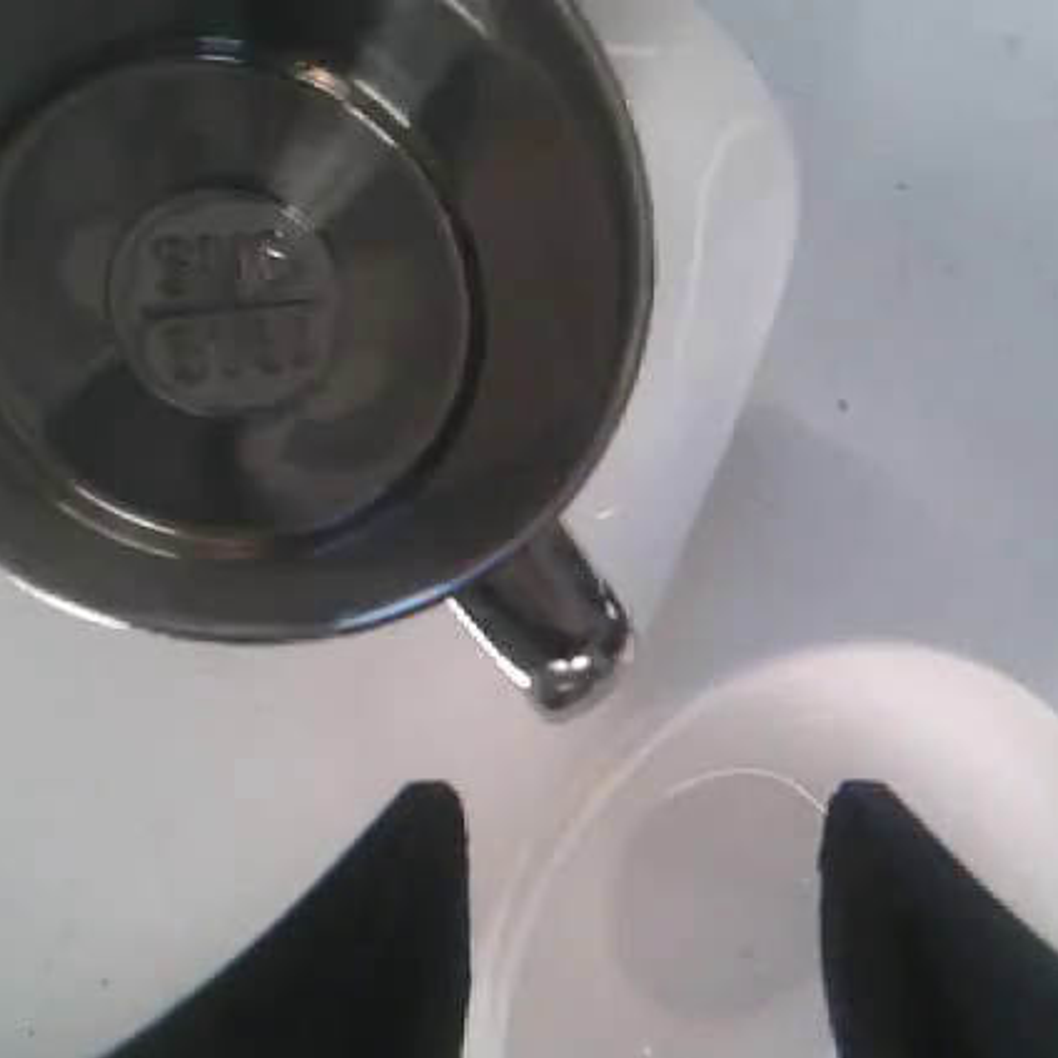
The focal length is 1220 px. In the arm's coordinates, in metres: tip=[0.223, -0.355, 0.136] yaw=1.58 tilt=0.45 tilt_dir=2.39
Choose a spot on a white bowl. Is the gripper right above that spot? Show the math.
White bowl: at (714, 912)
Spot straight below the gripper: (456, 699)
Offset right in the image ~ 0.051 m
Offset up in the image ~ -0.044 m
Image right, in the arm's axes = (cos(yaw), sin(yaw)) = (cos(1.58), sin(1.58)) = (-0.009, 1.000)
Image up, in the arm's axes = (-sin(yaw), cos(yaw)) = (-1.000, -0.009)
Move = offset right * image right + offset up * image up = 0.051 * (-0.009, 1.000) + (-0.044) * (-1.000, -0.009) = (0.044, 0.051) m
New position = tip + move = (0.223, -0.355) + (0.044, 0.051) = (0.267, -0.304) m
Distance to move = sqrt(0.044**2 + 0.051**2) = 0.067 m
Lined up (within 0.02 m)? 0.067 >= 0.02, so no
